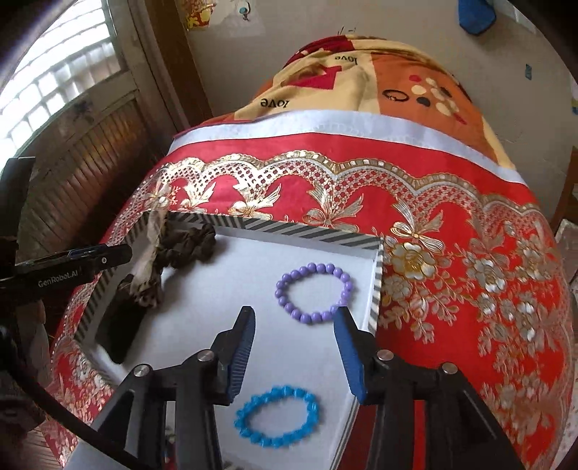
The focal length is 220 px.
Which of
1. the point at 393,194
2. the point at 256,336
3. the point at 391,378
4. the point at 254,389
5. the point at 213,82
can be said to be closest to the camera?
the point at 391,378

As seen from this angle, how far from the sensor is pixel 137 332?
0.682 feet

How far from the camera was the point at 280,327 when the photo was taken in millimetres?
194

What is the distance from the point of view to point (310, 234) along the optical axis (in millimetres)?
219

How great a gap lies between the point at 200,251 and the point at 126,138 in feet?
1.637

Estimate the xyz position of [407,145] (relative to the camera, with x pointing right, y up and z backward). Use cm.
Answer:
(16.1, 15.3, -25.1)

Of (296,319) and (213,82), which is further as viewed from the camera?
(213,82)

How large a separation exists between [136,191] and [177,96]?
376mm

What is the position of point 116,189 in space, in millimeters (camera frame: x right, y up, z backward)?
(-467, 180, -443)

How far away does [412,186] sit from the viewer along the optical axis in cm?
24.6

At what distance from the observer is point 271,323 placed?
197 mm

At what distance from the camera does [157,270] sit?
0.721ft

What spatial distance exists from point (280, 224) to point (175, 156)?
12.51 inches

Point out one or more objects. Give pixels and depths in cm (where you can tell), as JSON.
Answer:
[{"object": "black pouch", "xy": [121, 329], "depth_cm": 18.7}, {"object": "purple bead bracelet", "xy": [314, 293]}, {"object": "blue bracelet", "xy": [276, 415]}, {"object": "brown scrunchie", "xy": [188, 246], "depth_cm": 23.9}, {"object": "beige leopard-print ribbon hair tie", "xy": [146, 274]}]

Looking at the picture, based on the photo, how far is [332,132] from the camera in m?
0.279

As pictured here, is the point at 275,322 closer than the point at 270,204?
Yes

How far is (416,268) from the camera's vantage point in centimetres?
20.7

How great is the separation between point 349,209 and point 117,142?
23.53 inches
